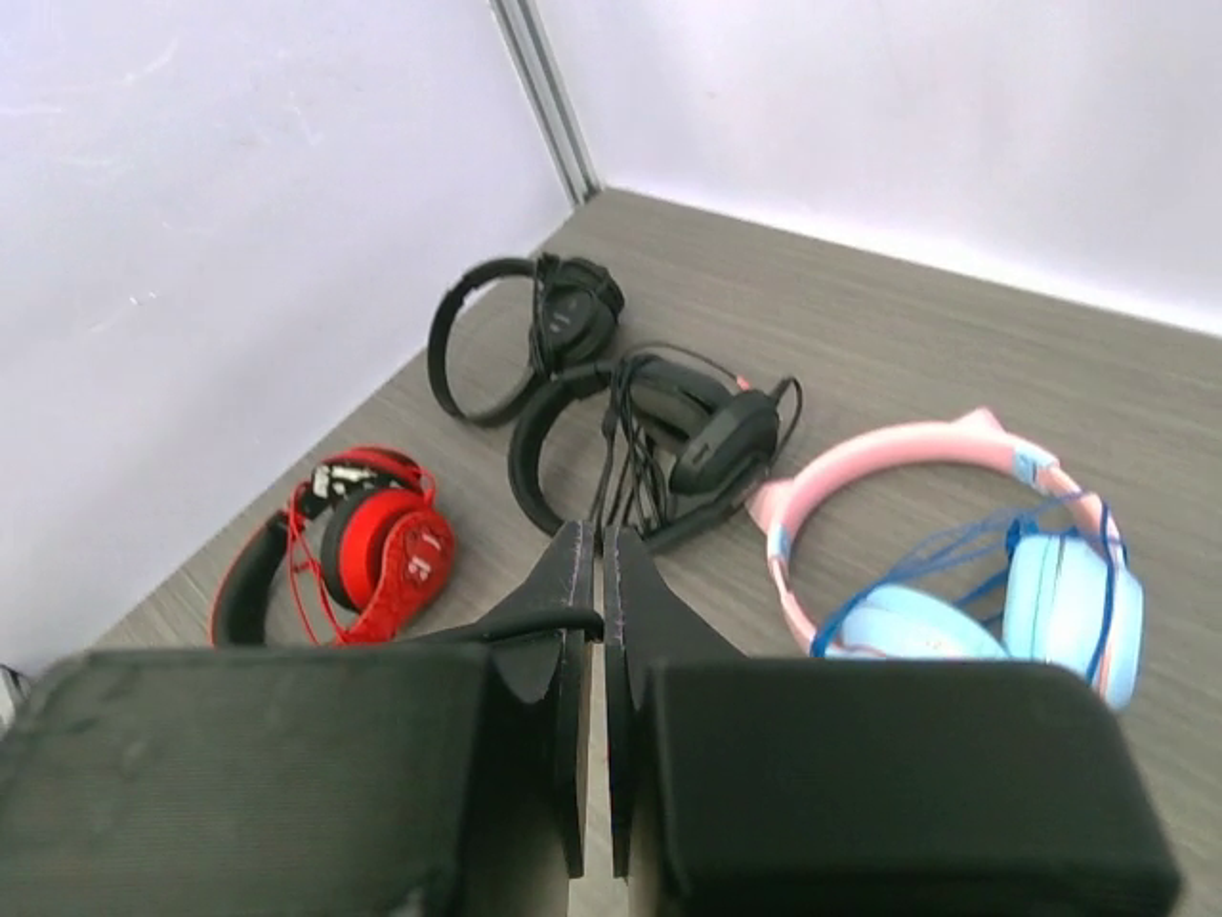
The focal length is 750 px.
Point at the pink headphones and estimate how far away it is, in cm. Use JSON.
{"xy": [1075, 602], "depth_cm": 32.8}
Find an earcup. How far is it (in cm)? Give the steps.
Location: (363, 520)
Edge pixels: (330, 593), (390, 487)
Size in the image = √((390 − 330)² + (593 − 487)²) = 122 px
Real size ≈ 7.9 cm
Distance from the camera = focal length × real size / size in the image = 750 × 7.9 / 122 = 48.6 cm
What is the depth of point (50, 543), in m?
0.622
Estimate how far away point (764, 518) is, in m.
0.476
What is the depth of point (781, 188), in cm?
66.1
